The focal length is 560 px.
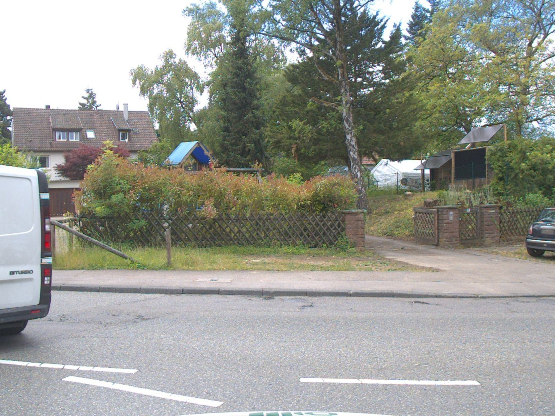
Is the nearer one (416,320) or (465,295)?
(416,320)

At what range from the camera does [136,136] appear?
61.8 m

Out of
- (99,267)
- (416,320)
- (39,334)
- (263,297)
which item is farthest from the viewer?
(99,267)

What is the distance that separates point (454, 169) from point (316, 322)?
62.6ft

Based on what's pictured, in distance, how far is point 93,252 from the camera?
13.4m

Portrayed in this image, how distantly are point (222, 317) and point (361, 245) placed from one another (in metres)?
8.78

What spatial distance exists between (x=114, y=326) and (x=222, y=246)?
318 inches

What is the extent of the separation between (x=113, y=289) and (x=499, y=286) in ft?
24.1

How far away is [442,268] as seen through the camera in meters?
12.9

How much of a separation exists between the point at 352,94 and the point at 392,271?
572 inches

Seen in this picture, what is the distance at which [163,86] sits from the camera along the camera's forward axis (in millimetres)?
40553

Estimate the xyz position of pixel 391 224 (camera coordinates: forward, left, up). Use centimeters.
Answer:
(2133, -432, -61)

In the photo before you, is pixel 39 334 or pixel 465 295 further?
pixel 465 295

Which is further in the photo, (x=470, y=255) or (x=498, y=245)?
(x=498, y=245)

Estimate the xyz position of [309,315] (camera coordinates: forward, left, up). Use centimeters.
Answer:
(809, -46, -148)

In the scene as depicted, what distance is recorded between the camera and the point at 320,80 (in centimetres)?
2234

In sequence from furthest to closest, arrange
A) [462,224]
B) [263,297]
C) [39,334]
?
[462,224]
[263,297]
[39,334]

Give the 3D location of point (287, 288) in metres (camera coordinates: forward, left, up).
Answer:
(10.26, -0.17, -1.41)

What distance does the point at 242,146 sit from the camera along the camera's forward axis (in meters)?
38.1

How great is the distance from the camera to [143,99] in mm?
41959

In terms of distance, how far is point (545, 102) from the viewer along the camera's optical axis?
88.2 feet

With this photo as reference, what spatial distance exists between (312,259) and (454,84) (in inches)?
646

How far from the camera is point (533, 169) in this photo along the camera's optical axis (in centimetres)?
2189
